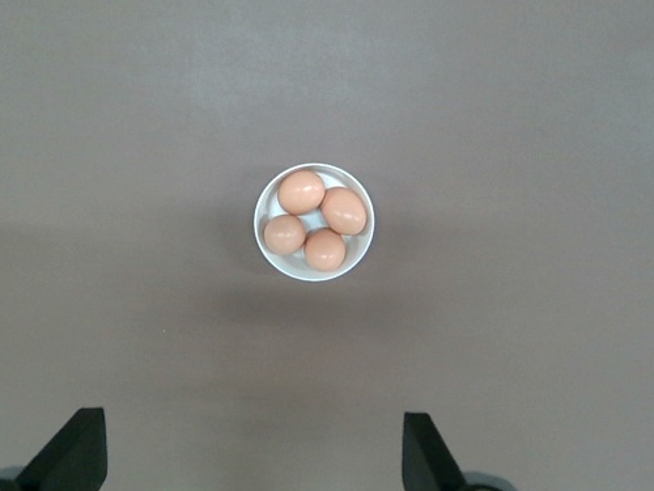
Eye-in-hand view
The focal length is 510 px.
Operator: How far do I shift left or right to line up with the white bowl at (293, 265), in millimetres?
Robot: 15 millimetres right.
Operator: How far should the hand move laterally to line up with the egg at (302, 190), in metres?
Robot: 0.024 metres right.
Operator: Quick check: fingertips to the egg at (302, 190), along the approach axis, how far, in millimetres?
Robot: 342 millimetres.
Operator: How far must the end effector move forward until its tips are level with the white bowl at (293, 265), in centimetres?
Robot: 35.6 centimetres.
